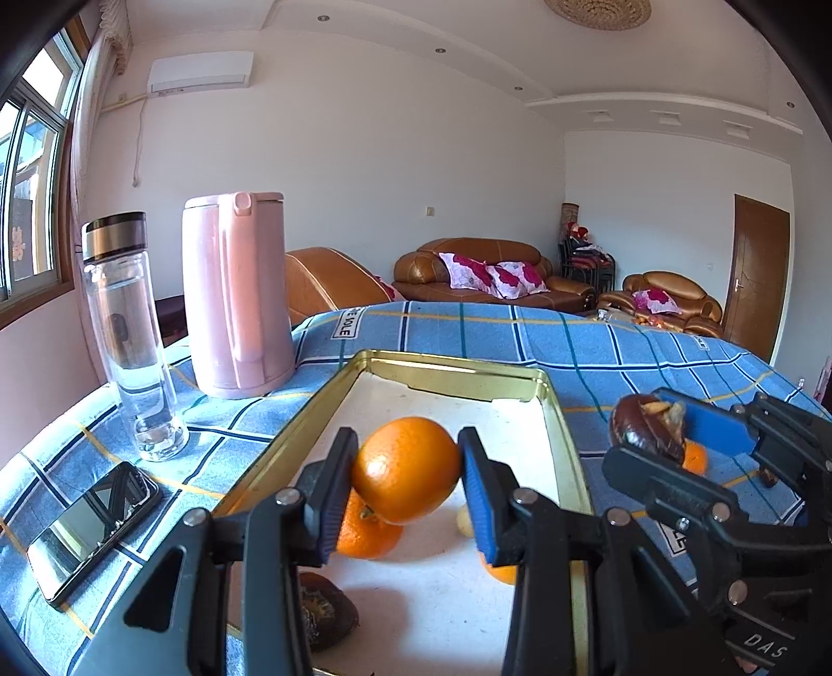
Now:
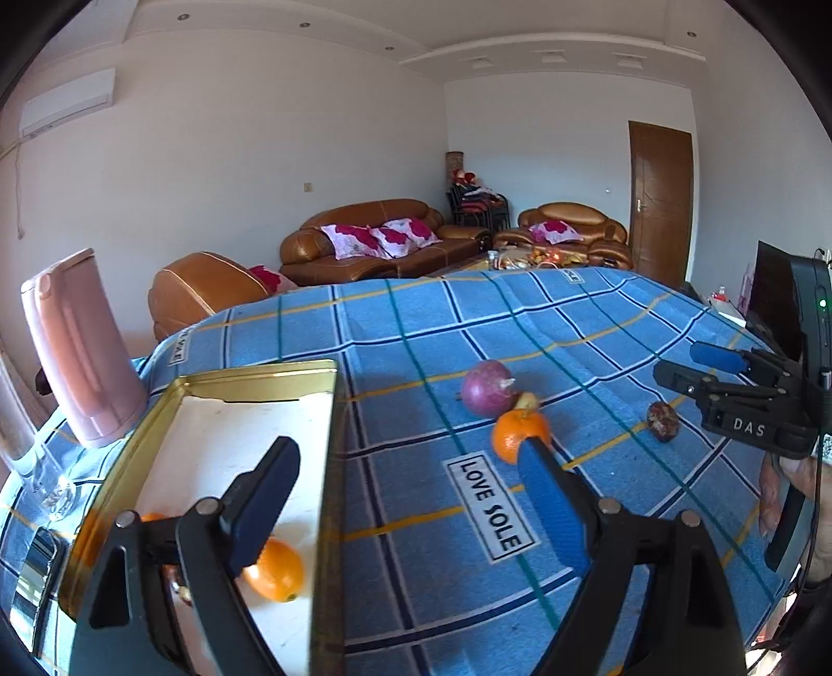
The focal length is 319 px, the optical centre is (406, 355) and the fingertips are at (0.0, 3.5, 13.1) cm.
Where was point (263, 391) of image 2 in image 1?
[454, 386]
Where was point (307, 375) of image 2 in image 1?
[503, 379]
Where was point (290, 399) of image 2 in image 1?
[483, 399]
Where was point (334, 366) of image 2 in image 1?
[540, 376]
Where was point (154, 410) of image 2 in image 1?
[338, 375]
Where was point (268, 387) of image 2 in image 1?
[460, 383]
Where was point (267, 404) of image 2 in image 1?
[457, 399]
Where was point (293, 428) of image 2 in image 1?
[491, 427]
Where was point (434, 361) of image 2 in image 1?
[603, 393]
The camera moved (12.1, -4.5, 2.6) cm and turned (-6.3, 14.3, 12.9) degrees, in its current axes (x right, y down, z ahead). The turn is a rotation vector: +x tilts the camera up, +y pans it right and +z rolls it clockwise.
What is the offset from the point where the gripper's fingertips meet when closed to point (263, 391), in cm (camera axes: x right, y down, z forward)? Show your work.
In image 1: (454, 386)
Lens distortion: too large to triangulate
Depth ≈ 30.4 cm
Right of the camera ≈ -14.8 cm
Down from the camera ≈ 3.7 cm
Offset = (right, down, depth) - fingertips = (-14.8, 3.7, 30.4) - (0.0, 3.5, 13.1) = (-14.8, 0.2, 17.3) cm
Between the fingers? no
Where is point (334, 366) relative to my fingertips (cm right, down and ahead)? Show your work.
In image 1: (540, 376)
Lens distortion: too large to triangulate
Depth ≈ 28.6 cm
Right of the camera = (x - centre x) * depth / focal length = (334 - 406) * 28.6 / 319 = -6.5 cm
Down from the camera = (y - centre y) * depth / focal length = (366 - 355) * 28.6 / 319 = 1.0 cm
Offset = (right, down, depth) - fingertips = (-6.5, 1.0, 28.6) - (0.0, 3.5, 13.1) = (-6.5, -2.5, 15.5) cm
Between the fingers? no
